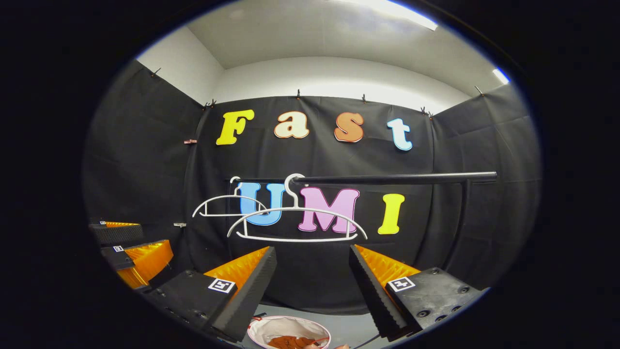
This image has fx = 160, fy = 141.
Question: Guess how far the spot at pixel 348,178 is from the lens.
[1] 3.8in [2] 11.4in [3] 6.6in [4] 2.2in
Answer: [2] 11.4in

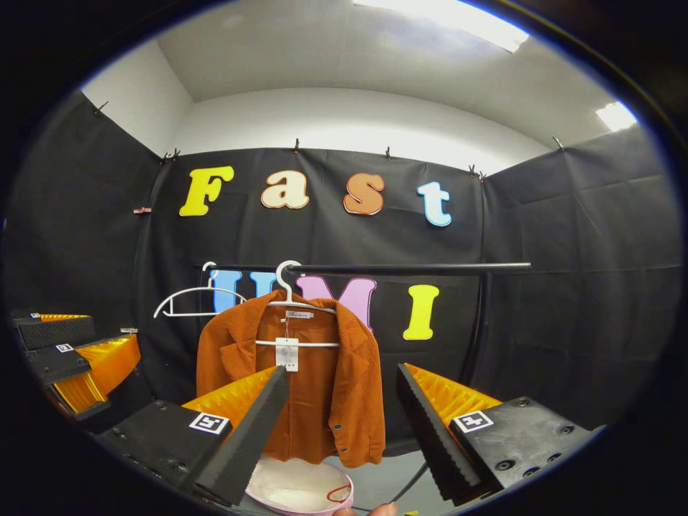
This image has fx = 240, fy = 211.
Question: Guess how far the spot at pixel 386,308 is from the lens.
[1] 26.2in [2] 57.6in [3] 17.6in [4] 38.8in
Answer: [4] 38.8in

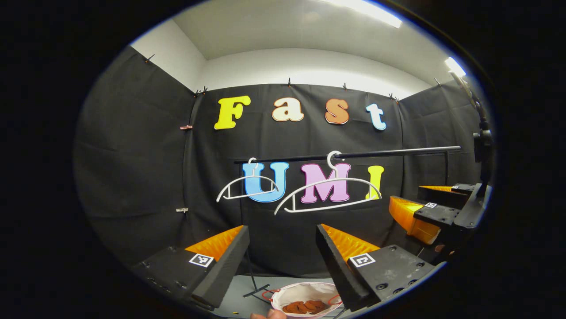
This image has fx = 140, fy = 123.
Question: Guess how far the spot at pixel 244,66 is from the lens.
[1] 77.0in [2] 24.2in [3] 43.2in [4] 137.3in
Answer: [3] 43.2in

